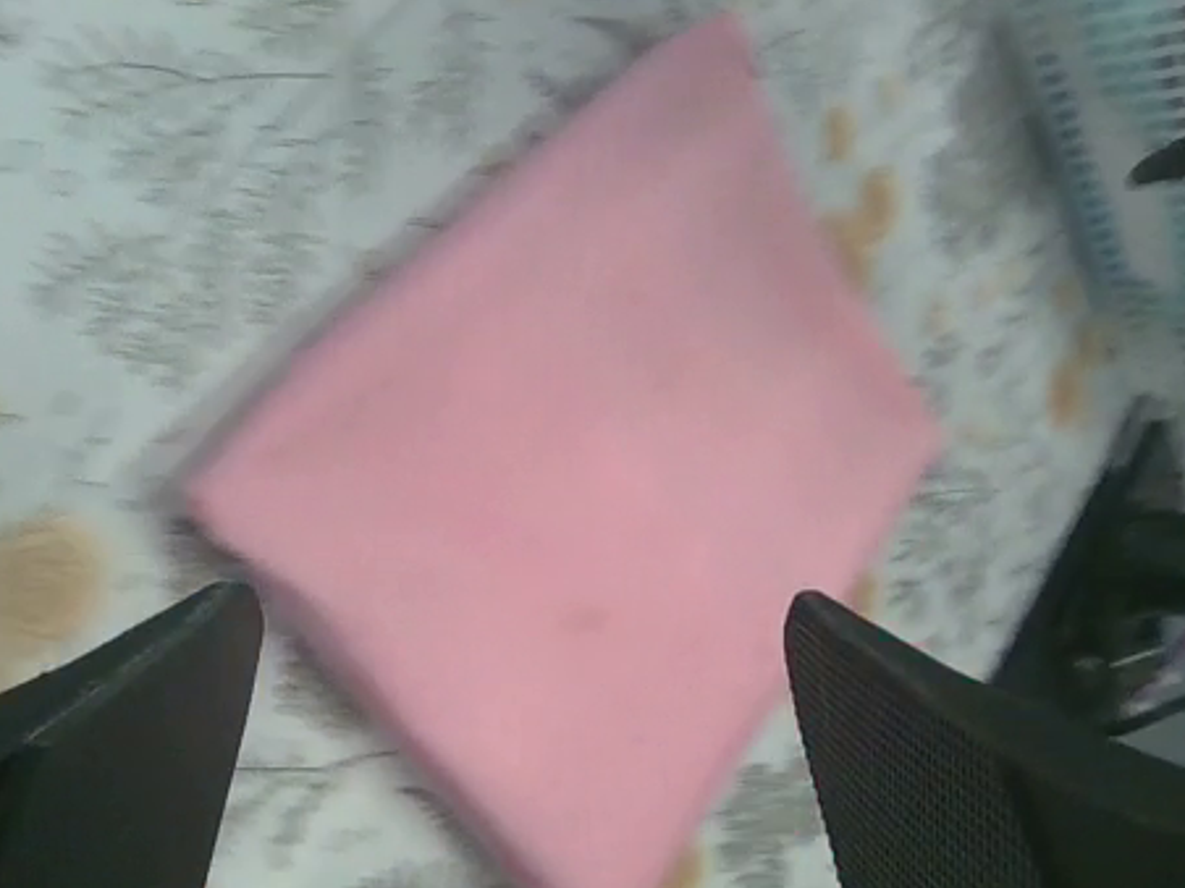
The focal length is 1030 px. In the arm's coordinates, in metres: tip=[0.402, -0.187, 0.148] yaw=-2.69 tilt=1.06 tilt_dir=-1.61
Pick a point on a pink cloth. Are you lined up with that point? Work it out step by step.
Pink cloth: at (538, 499)
Where the gripper would land if lowered vertically: (165, 557)
Offset right in the image ≈ 0.106 m
Offset up in the image ≈ 0.014 m
Image right, in the arm's axes = (cos(yaw), sin(yaw)) = (cos(-2.69), sin(-2.69)) = (-0.900, -0.436)
Image up, in the arm's axes = (-sin(yaw), cos(yaw)) = (0.436, -0.900)
Move = offset right * image right + offset up * image up = 0.106 * (-0.900, -0.436) + 0.014 * (0.436, -0.900) = (-0.089, -0.059) m
New position = tip + move = (0.402, -0.187) + (-0.089, -0.059) = (0.313, -0.246) m
Length of the move = sqrt((-0.089)^2 + (-0.059)^2) = 0.107 m
Lined up (within 0.02 m)? 0.107 >= 0.02, so no
